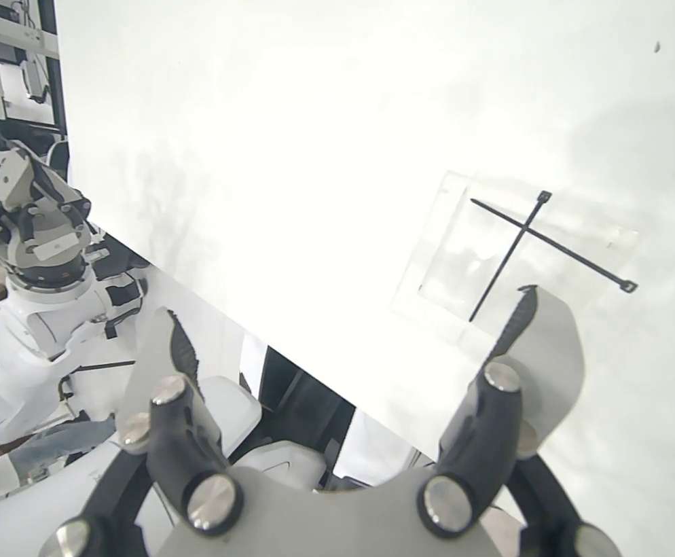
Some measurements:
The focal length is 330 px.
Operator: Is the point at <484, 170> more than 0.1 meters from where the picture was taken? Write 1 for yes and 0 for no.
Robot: 1
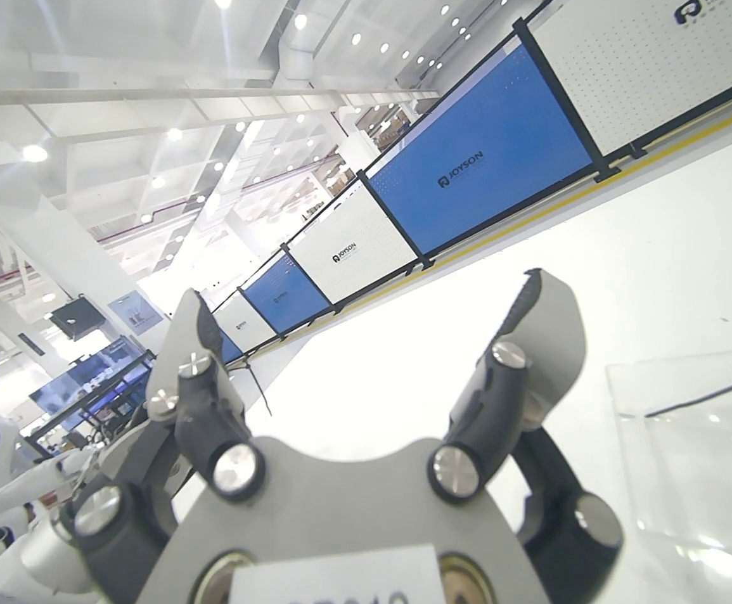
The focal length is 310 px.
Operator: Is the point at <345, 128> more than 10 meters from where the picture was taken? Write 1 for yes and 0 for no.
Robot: 0
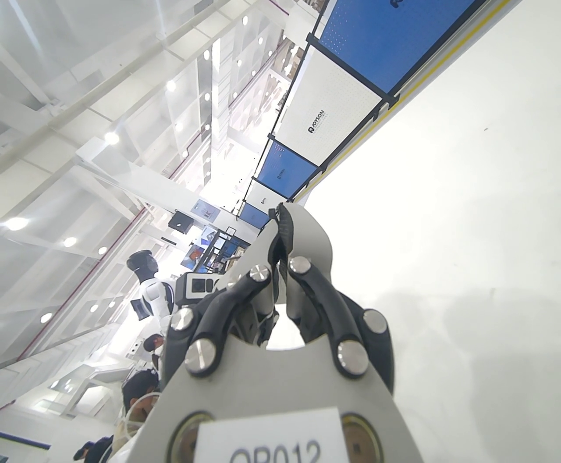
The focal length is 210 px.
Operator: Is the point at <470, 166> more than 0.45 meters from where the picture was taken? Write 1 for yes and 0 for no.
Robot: 0
